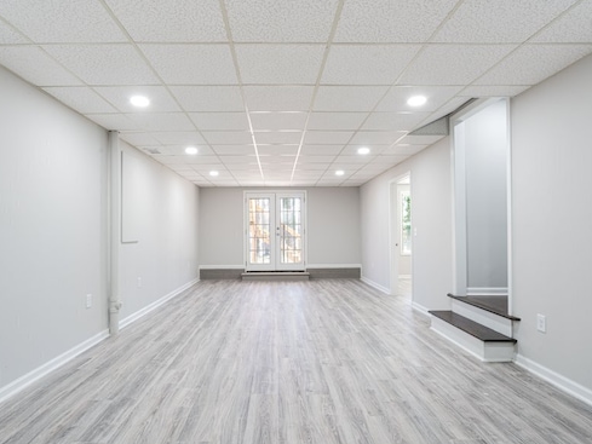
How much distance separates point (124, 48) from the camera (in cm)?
208

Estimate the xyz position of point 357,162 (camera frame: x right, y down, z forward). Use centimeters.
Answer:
(102, -99, 560)

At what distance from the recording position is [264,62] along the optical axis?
7.43ft

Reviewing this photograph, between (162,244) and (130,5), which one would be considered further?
(162,244)

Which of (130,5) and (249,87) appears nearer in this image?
(130,5)

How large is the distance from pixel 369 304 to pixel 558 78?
381 centimetres

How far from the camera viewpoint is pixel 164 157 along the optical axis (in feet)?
16.3

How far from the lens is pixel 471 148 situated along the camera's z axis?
4.28 m

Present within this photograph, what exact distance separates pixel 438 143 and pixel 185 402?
4.07 m

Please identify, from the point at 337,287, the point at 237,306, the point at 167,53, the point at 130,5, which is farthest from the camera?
the point at 337,287

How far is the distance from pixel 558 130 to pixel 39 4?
344cm

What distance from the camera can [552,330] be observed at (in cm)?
260

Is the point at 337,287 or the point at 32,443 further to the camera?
the point at 337,287

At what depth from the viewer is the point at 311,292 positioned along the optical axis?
21.3 feet

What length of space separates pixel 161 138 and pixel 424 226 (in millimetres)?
3763

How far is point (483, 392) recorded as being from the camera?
240cm

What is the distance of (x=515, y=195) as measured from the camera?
301 cm

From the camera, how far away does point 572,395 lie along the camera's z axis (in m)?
2.37

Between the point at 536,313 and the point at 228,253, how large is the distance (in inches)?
262

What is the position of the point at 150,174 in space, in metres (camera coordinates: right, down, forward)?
(-2.22, -0.71, 4.92)

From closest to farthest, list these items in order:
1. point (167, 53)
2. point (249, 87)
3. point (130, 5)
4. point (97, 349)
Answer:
1. point (130, 5)
2. point (167, 53)
3. point (249, 87)
4. point (97, 349)

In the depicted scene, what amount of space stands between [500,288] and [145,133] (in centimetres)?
466

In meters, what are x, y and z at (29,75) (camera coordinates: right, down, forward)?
(-1.96, -1.08, 2.36)
